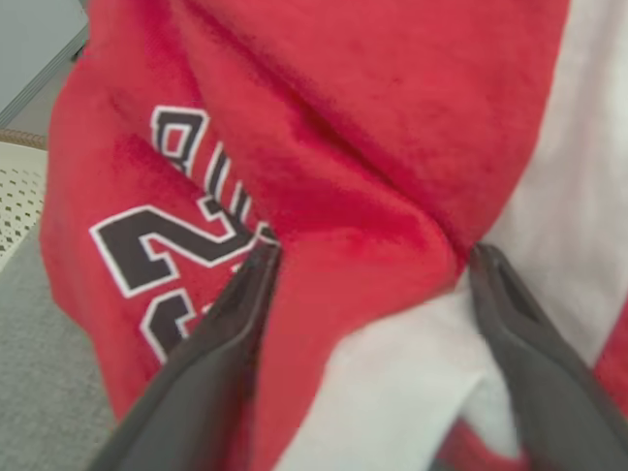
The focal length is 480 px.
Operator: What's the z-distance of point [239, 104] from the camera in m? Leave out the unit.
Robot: 0.093
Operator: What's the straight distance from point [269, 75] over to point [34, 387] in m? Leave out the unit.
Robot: 0.095
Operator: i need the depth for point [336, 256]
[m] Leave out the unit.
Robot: 0.093
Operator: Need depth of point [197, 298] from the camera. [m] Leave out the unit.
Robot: 0.098
